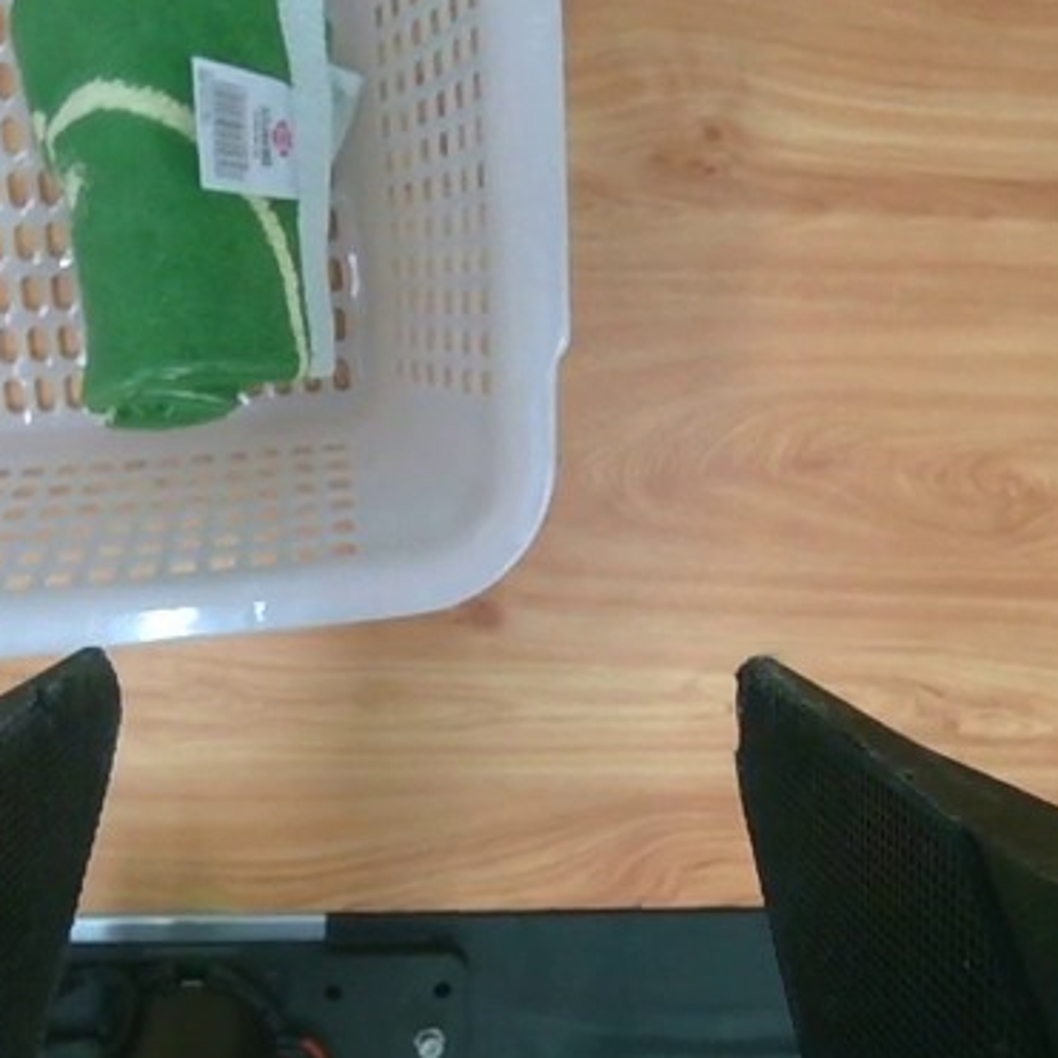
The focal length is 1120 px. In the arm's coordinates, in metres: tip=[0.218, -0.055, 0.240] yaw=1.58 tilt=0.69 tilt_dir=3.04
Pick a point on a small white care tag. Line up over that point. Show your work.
Small white care tag: pixel (246, 106)
Spot straight below the gripper: (374, 493)
Gap right in the picture: about -0.033 m
Gap up in the picture: about 0.100 m
Picture right, in the arm's axes = (cos(yaw), sin(yaw)) = (cos(1.58), sin(1.58)) = (-0.009, 1.000)
Picture up, in the arm's axes = (-sin(yaw), cos(yaw)) = (-1.000, -0.009)
Move = gap right * picture right + gap up * picture up = -0.033 * (-0.009, 1.000) + 0.100 * (-1.000, -0.009) = (-0.100, -0.034) m
Goal = tip + move = (0.218, -0.055) + (-0.100, -0.034) = (0.118, -0.089) m
Length of the move = sqrt((-0.100)^2 + (-0.034)^2) = 0.106 m
Lined up before the move (within 0.02 m)? 0.106 >= 0.02, so no
